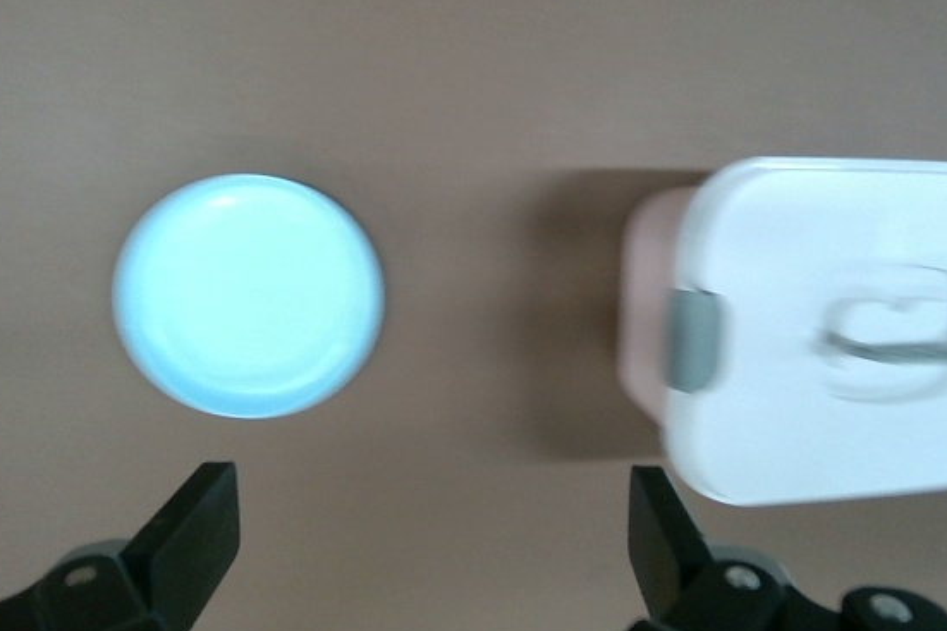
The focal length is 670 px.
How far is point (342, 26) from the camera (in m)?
0.503
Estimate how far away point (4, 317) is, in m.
0.478
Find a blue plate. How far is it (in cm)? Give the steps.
Position in the image: (250, 298)
Edge pixels: (114, 295), (382, 295)
Size in pixels = 382 - 114 = 268 px
True size ≈ 19.4 cm
Depth = focal length * true size / size in pixels = 670 * 19.4 / 268 = 48.5 cm
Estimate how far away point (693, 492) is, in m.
0.613
